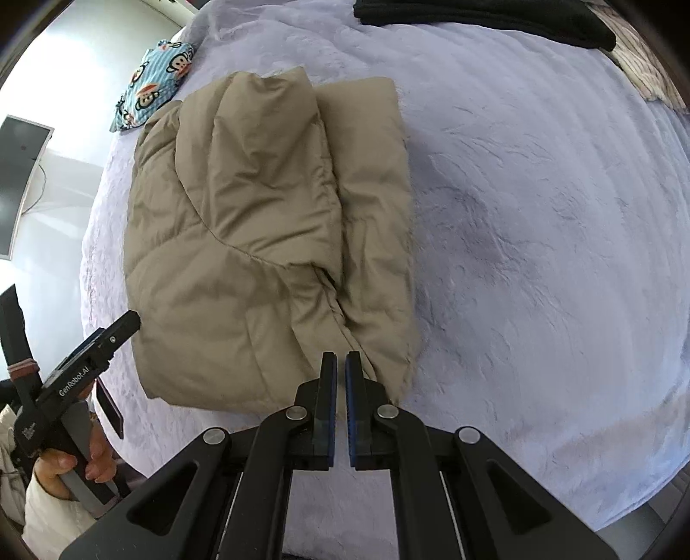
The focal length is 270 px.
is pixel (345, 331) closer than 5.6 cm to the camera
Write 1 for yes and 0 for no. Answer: 0
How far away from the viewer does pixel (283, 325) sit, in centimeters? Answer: 14.1 cm
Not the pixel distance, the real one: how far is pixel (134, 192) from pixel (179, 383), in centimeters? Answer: 18.0 cm
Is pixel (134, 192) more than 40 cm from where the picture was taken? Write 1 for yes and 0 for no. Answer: 0
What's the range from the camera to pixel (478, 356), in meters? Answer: 0.163 m
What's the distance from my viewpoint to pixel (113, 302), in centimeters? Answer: 31.4 cm
